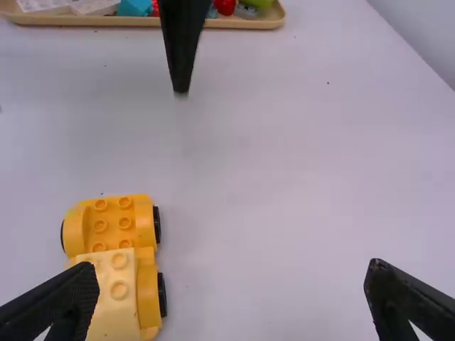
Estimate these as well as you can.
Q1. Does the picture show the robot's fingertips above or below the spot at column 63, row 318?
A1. Above

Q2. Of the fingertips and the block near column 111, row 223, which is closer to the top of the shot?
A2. The block near column 111, row 223

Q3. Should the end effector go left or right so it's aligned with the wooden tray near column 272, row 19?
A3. Right

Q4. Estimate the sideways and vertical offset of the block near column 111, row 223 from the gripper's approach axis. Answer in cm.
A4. Left 8.0 cm, down 3.8 cm

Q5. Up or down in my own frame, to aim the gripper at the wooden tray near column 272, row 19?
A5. Up

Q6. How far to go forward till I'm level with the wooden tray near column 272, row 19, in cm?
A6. 40.2 cm

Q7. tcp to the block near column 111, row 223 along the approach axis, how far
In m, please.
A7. 0.082 m

